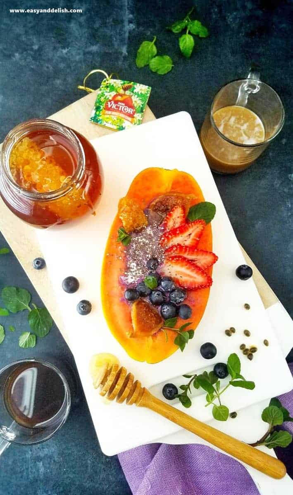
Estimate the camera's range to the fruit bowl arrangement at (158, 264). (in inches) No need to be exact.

Maybe 22 in.

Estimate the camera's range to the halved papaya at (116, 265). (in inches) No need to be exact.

Maybe 23 in.

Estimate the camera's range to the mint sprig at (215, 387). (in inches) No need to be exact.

Maybe 22 in.

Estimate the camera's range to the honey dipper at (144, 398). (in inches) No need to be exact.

Maybe 21 in.

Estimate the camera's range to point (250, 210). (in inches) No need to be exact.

Maybe 26 in.

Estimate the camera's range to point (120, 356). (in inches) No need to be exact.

Maybe 22 in.

